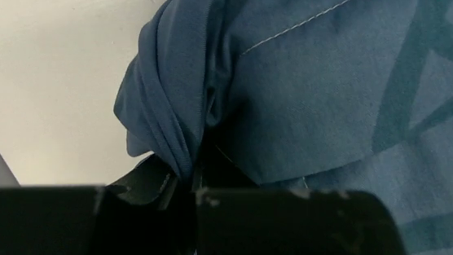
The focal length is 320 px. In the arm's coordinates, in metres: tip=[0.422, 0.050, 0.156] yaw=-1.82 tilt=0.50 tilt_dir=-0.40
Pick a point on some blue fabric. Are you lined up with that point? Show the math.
Blue fabric: at (312, 47)
Spot straight below the gripper: (190, 48)
Error right in the picture ~ 0.062 m
Error up in the picture ~ 0.029 m
Picture right, in the arm's axes = (cos(yaw), sin(yaw)) = (cos(-1.82), sin(-1.82)) = (-0.247, -0.969)
Picture up, in the arm's axes = (-sin(yaw), cos(yaw)) = (0.969, -0.247)
Move = error right * picture right + error up * picture up = 0.062 * (-0.247, -0.969) + 0.029 * (0.969, -0.247) = (0.013, -0.067) m
New position = tip + move = (0.422, 0.050) + (0.013, -0.067) = (0.435, -0.017) m
Length of the move = sqrt(0.013**2 + (-0.067)**2) = 0.068 m
Lined up (within 0.02 m)? 0.068 >= 0.02, so no
